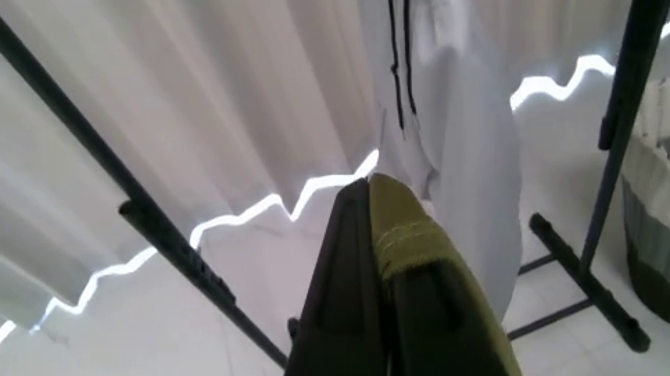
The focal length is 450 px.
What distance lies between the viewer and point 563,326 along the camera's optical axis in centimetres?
102.9

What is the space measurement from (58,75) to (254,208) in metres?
0.66

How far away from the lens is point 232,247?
1.42 m

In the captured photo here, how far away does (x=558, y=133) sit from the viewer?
1.40 m

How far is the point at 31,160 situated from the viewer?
1115mm

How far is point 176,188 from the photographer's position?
4.407 ft

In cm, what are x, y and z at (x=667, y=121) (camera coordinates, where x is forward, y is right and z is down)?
(90.4, 66.3, -13.3)

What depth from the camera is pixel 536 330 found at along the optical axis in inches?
40.88

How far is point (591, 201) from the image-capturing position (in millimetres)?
1232

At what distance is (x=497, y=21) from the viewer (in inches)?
52.35

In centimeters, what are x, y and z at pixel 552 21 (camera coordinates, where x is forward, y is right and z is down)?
(139.2, 66.2, -50.7)

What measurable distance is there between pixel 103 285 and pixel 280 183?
660 mm

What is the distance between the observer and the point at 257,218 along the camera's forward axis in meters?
1.47

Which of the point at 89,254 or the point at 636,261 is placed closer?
the point at 636,261

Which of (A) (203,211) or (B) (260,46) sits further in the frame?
(A) (203,211)

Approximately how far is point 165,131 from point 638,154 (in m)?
1.07

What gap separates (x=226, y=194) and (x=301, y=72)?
1.497ft

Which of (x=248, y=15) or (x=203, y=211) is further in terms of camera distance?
(x=203, y=211)

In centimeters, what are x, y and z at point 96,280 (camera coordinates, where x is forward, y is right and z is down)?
(143.5, -77.2, 30.1)

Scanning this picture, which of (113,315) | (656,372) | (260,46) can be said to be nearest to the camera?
(656,372)

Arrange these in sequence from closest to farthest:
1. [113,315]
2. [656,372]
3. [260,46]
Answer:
[656,372]
[260,46]
[113,315]

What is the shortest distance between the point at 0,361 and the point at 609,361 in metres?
1.67

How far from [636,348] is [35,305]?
164.2 cm
